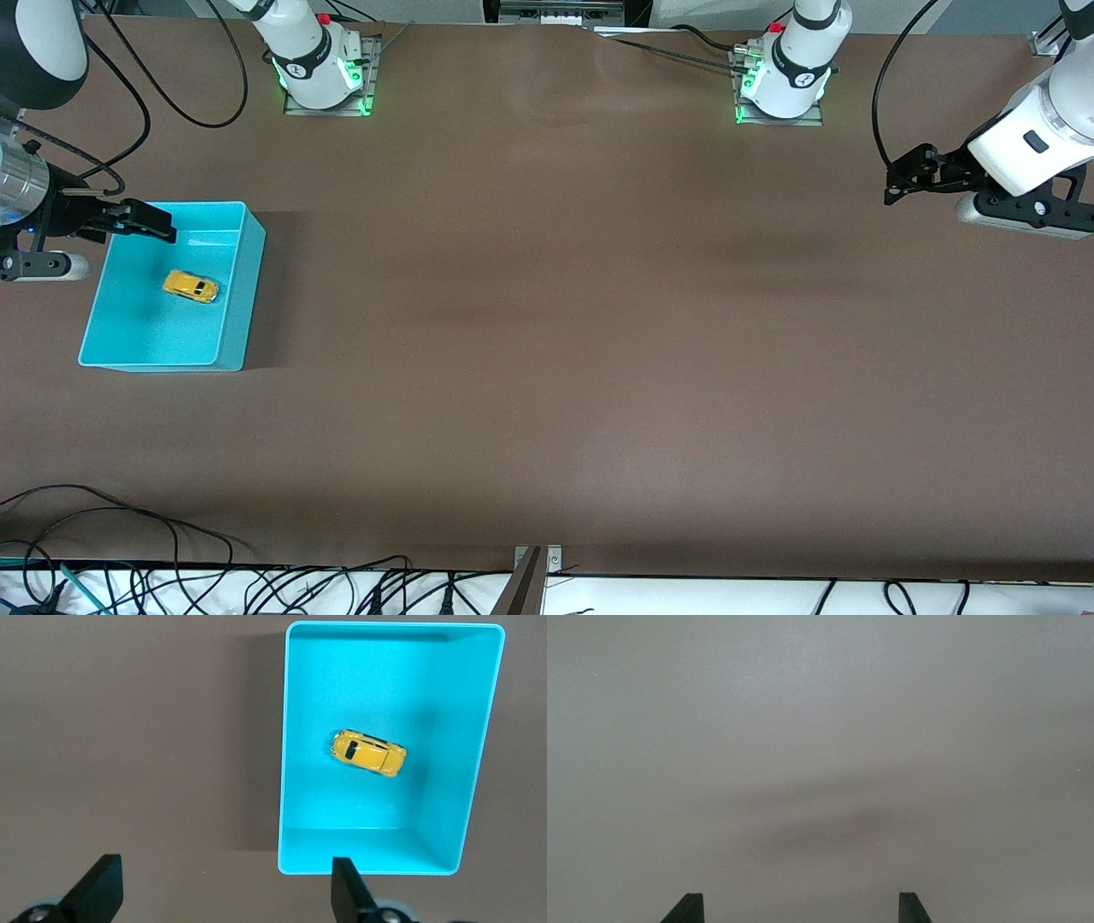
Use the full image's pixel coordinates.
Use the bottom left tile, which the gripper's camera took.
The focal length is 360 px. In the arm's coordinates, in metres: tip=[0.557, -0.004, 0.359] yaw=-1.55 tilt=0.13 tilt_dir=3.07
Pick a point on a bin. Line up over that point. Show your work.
Bin: at (371, 860)
Spot straight below the gripper: (245, 715)
Offset right in the picture ≈ 0.168 m
Offset up in the picture ≈ -0.188 m
Picture right, in the arm's axes = (cos(yaw), sin(yaw)) = (cos(-1.55), sin(-1.55)) = (0.021, -1.000)
Picture up, in the arm's axes = (-sin(yaw), cos(yaw)) = (1.000, 0.021)
Move = offset right * picture right + offset up * picture up = 0.168 * (0.021, -1.000) + (-0.188) * (1.000, 0.021) = (-0.184, -0.172) m
New position = tip + move = (0.557, -0.004) + (-0.184, -0.172) = (0.373, -0.176) m
Distance to move = sqrt((-0.184)^2 + (-0.172)^2) = 0.252 m
Lined up to begin with (within 0.02 m)? 0.252 >= 0.02, so no
